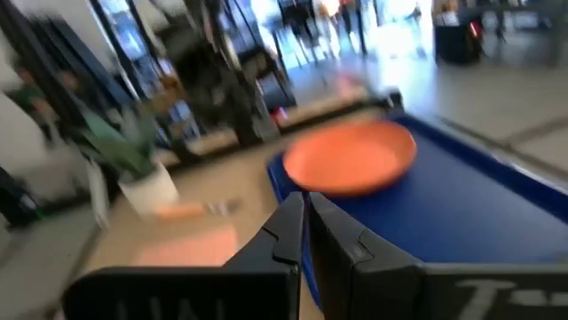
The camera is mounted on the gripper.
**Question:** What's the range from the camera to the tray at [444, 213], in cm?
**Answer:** Maybe 35.1 centimeters.

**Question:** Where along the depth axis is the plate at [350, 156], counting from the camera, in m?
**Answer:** Close to 0.488 meters.

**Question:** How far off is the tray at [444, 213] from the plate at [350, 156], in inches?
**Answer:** Around 6.9 inches.

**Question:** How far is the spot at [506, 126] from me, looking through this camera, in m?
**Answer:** 1.664 meters.

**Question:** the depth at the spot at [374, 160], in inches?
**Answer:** Maybe 18.2 inches.

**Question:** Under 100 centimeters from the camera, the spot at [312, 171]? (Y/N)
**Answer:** Y

